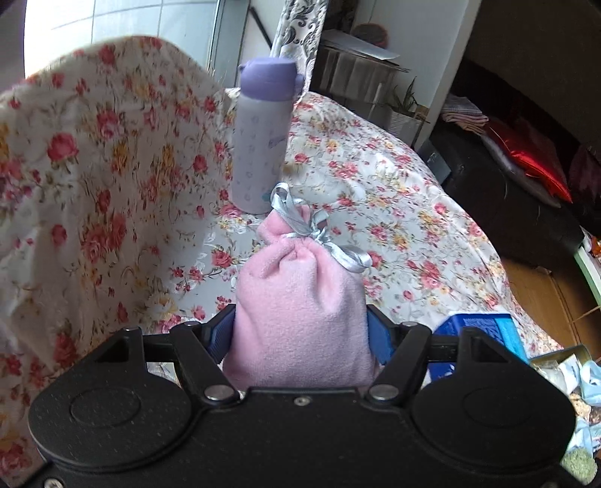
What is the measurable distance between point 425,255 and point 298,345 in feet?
1.006

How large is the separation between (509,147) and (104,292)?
50.61 inches

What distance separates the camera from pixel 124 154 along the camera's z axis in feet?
0.641

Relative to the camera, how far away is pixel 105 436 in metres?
0.037

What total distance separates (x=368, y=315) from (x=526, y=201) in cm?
120.0

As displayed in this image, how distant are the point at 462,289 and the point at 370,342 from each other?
281 mm

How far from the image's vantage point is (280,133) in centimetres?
28.9

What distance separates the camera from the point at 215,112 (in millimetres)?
373

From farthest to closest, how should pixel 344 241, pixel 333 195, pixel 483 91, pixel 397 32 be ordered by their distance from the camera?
pixel 483 91
pixel 397 32
pixel 333 195
pixel 344 241

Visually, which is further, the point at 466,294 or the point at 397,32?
the point at 397,32

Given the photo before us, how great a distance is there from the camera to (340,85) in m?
0.778

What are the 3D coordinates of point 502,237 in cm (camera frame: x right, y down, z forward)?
(90.4, -3.2, 103.1)

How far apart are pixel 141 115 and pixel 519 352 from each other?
0.433 m

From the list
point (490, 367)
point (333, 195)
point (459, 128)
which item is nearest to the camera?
point (490, 367)

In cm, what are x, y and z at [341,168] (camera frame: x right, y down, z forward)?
(6.8, -13.5, 47.8)

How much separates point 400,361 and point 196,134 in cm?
33.9

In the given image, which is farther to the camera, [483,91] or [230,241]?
[483,91]

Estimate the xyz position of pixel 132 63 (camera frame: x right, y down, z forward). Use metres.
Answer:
(-0.173, -0.185, 0.201)

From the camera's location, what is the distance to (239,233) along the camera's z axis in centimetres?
32.4

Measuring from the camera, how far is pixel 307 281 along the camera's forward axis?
133mm

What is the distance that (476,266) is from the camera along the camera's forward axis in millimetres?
381

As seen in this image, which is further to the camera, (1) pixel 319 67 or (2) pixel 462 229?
(1) pixel 319 67

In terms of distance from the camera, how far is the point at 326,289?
13.6 centimetres
